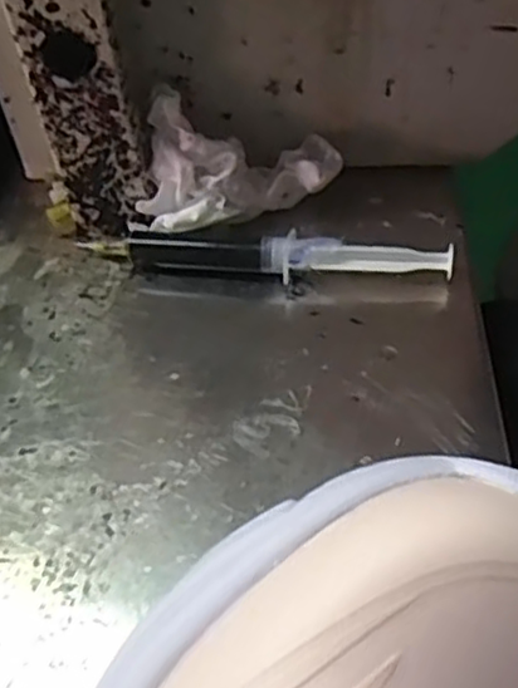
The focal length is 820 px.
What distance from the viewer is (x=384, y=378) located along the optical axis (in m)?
0.349

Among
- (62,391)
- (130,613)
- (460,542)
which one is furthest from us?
(62,391)

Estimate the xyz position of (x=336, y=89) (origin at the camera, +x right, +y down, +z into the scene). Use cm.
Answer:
(3.8, -12.2, 40.2)

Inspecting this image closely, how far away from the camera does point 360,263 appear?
37.9 centimetres

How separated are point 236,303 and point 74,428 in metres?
0.098

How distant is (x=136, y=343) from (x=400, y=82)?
0.178m

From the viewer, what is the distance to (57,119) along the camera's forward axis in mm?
372

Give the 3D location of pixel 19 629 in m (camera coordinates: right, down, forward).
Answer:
(-0.083, 0.100, 0.288)

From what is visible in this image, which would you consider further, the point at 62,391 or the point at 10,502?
the point at 62,391

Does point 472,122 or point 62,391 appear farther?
point 472,122

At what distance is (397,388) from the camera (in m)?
0.344

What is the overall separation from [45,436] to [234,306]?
106 millimetres

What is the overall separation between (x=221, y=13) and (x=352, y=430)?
0.195 m

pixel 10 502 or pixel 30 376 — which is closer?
pixel 10 502

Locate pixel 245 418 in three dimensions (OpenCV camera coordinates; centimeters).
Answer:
(-0.5, 3.1, 34.0)

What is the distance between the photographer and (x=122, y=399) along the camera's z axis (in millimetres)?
351

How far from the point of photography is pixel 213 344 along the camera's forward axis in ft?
1.207

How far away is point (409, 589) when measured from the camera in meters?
0.113

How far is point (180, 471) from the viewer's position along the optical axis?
326 millimetres

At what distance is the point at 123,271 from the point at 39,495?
0.405 feet

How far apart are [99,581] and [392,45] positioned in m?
0.269

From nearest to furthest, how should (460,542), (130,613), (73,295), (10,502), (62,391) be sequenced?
(460,542), (130,613), (10,502), (62,391), (73,295)

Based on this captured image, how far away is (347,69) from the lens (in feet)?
1.294
